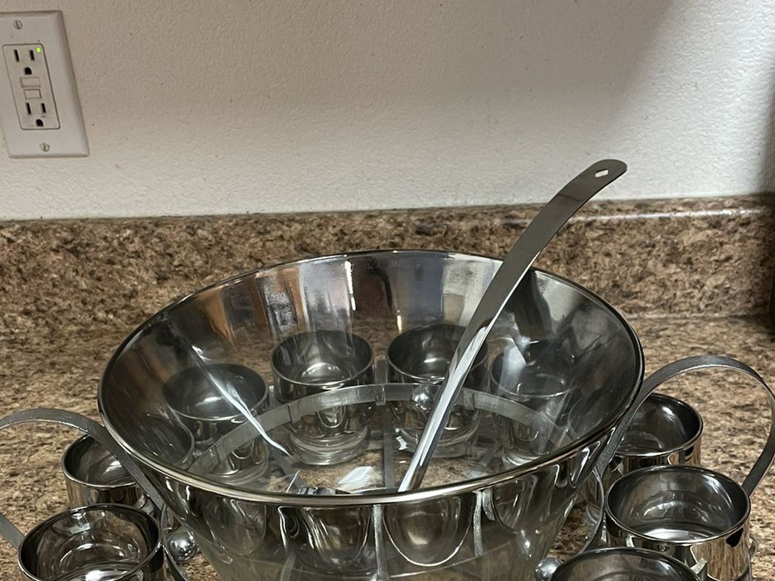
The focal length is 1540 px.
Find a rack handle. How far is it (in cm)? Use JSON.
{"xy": [59, 422], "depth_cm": 91.8}
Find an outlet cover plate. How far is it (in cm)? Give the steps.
Position in the image: (44, 63)
Edge pixels: (10, 13), (57, 154)
Size in the image = √((57 − 10)² + (154 − 13)²) = 149 px
True size ≈ 11.1 cm
Depth = focal length × true size ÷ size in the image = 1540 × 11.1 ÷ 149 = 114.7 cm
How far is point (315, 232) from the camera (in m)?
1.15
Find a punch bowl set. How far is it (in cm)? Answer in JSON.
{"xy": [385, 555], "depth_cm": 77.0}
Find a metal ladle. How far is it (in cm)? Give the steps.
Position in the image: (500, 298)
Edge pixels: (398, 489), (609, 159)
Size in the image = √((609 − 398)² + (489 − 159)²) = 392 px
True size ≈ 22.6 cm
Depth = focal length × true size ÷ size in the image = 1540 × 22.6 ÷ 392 = 88.8 cm
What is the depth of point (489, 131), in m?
1.12
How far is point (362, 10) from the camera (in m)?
1.09
